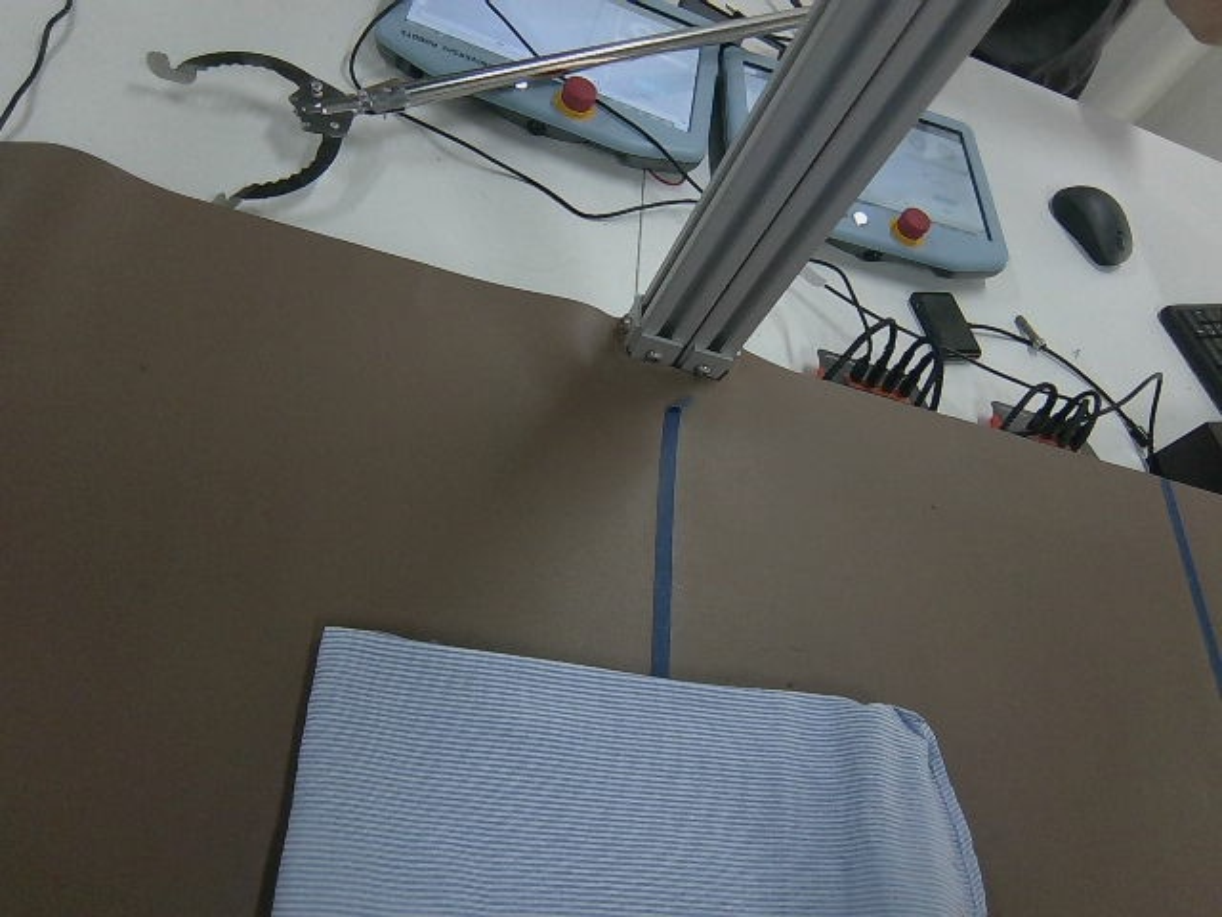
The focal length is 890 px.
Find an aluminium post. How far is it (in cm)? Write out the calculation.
Position in the image: (802, 174)
Endpoints: (747, 124), (851, 204)
Apparent size = sqrt((851 - 747)**2 + (204 - 124)**2) = 131 px
Real size ~ 6.6 cm
Distance = focal length * real size / apparent size = 890 * 6.6 / 131 = 44.8 cm
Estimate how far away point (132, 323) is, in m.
0.446
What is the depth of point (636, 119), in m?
0.782
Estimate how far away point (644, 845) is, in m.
0.400
